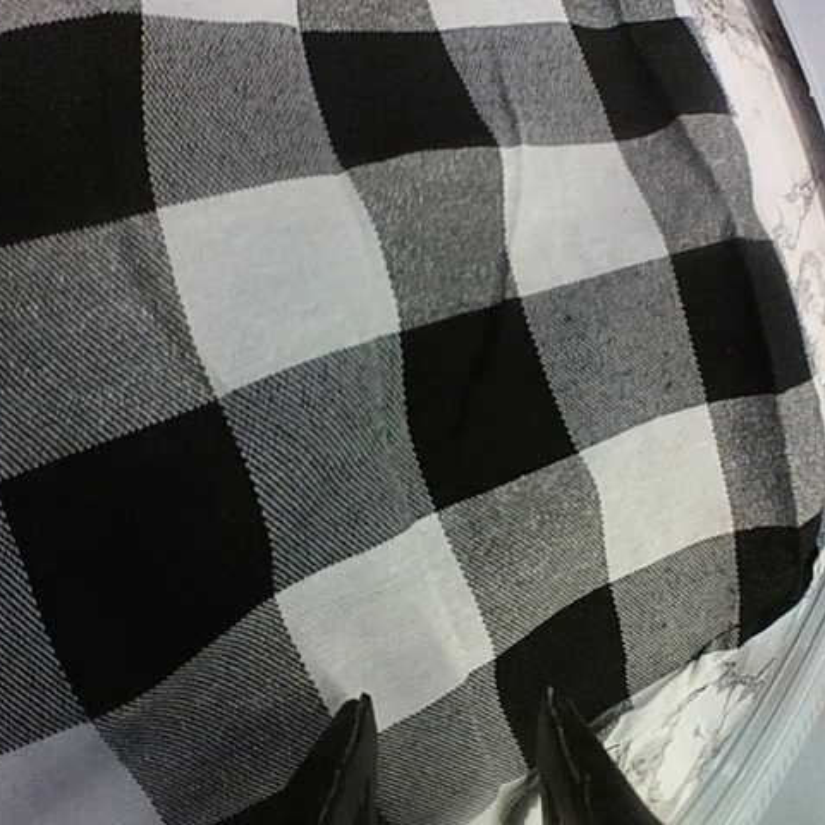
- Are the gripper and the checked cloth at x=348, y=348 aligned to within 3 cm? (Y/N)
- N
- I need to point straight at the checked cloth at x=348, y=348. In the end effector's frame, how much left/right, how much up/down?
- 2.1 cm left; 5.5 cm up
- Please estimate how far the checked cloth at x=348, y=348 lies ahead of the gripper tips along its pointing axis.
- 4.2 cm
